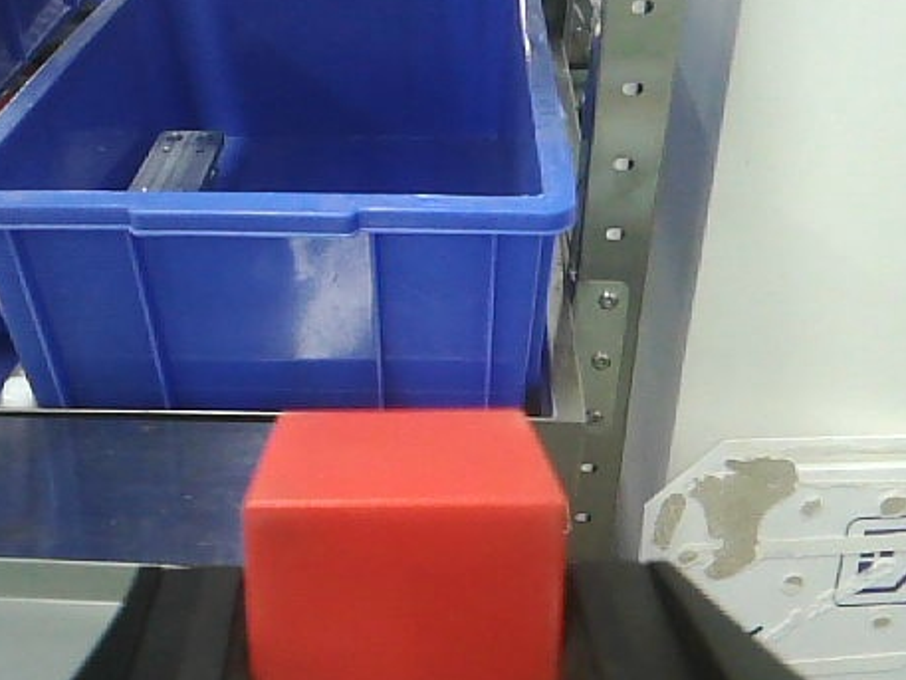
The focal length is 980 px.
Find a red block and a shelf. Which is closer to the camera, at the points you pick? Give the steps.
Red block: at (407, 597), depth ~ 10.6 cm
Shelf: at (6, 458), depth ~ 55.4 cm
Compare the depths: 10.6 < 55.4
Answer: red block
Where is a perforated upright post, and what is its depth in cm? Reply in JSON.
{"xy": [621, 221], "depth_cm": 67.5}
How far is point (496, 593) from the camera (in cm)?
10.6
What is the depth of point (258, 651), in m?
0.104
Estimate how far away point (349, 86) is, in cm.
93.5
